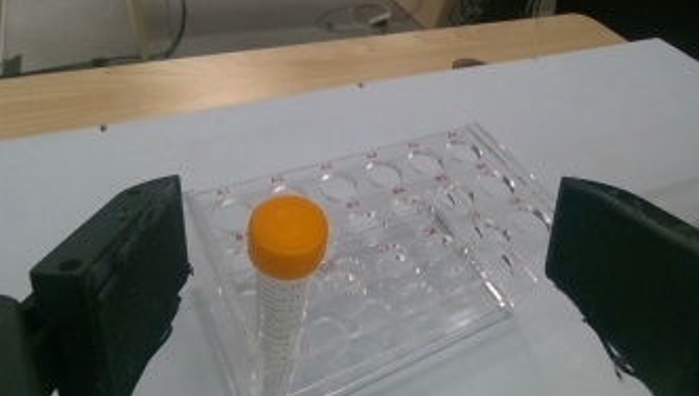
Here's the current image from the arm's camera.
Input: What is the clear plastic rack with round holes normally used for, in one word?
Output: Holding
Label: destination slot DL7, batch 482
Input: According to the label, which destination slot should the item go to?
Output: The item should go to slot DL7.
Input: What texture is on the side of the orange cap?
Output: Fine vertical ridges
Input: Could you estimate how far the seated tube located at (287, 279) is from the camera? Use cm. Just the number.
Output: 11.9
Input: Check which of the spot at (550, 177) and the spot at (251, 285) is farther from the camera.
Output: spot at (550, 177)
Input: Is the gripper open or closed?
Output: The gripper is open.
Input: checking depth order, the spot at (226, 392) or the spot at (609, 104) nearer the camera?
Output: spot at (226, 392)
